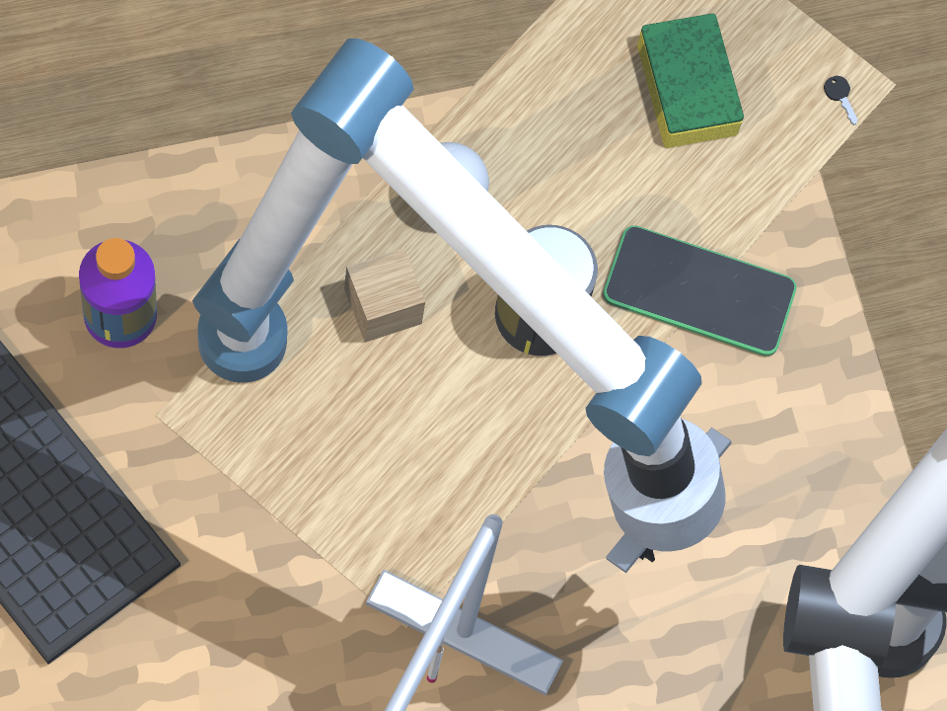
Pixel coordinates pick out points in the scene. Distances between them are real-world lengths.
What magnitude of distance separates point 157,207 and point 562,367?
0.362 meters

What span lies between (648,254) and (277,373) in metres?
0.325

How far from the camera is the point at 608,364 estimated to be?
2.080 m

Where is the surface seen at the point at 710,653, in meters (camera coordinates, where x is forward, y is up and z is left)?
(2.510, -0.237, -0.189)

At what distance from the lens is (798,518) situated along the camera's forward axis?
8.384 feet

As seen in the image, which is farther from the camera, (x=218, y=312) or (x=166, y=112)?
(x=166, y=112)

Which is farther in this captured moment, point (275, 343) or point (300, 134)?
point (275, 343)

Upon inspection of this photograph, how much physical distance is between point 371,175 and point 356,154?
24.30 inches

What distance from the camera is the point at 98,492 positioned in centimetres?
250.3

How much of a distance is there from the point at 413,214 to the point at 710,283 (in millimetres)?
254

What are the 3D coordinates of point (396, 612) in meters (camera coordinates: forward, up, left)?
(2.489, -0.203, 0.061)

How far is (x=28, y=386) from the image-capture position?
8.305 feet

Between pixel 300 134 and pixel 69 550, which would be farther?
pixel 69 550

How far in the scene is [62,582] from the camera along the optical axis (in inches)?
97.51

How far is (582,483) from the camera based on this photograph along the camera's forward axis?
255.2 cm

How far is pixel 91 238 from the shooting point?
2595mm

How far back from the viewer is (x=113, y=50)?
360.7cm
